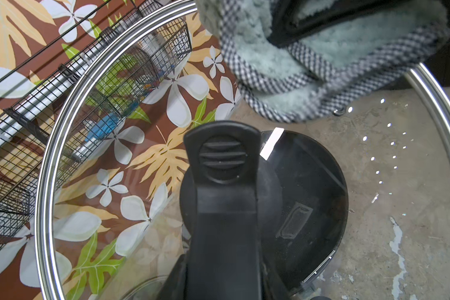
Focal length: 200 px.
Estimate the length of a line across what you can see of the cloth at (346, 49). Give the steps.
Real size ≈ 11.1 cm
Opposite edges: (222, 49), (437, 49)
Size in pixels = 437 - 222 = 215 px
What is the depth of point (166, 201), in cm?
66.9
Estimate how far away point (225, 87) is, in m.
0.76
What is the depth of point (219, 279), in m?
0.07
